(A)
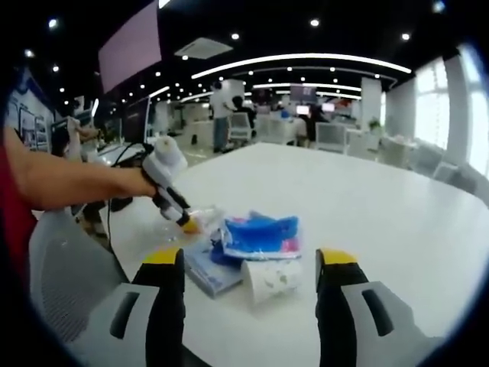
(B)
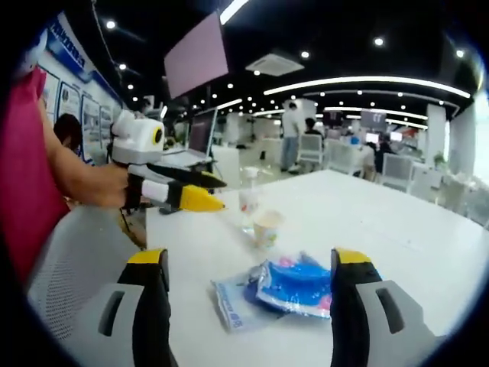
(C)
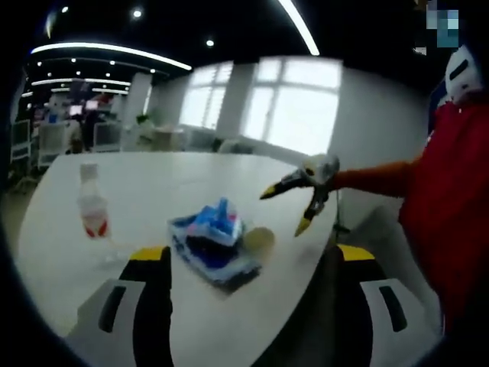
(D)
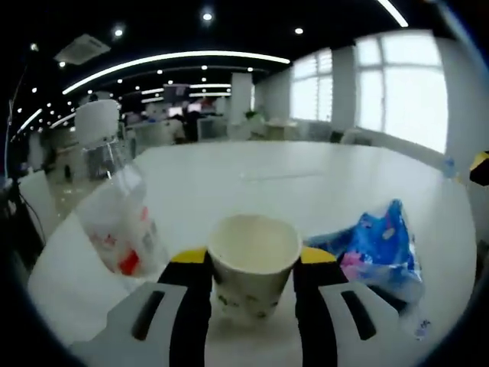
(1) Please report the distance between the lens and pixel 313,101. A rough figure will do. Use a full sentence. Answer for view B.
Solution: The camera sees pixel 313,101 at a depth of 4.87m.
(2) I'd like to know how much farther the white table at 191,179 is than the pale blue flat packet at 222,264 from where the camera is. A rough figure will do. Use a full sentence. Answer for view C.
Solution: The difference in camera distance, the white table at 191,179 minus the pale blue flat packet at 222,264, is 0.42m.
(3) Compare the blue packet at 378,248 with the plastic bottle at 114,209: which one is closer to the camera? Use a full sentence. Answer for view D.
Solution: Measured from the camera, the closer of the blue packet at 378,248 and the plastic bottle at 114,209 is the plastic bottle.
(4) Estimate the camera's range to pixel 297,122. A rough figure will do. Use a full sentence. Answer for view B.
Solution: Pixel 297,122 lies at roughly 3.39m from the camera.
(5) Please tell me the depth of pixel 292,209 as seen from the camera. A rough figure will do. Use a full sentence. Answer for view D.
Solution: Pixel 292,209 appears at a camera distance of 0.29m.
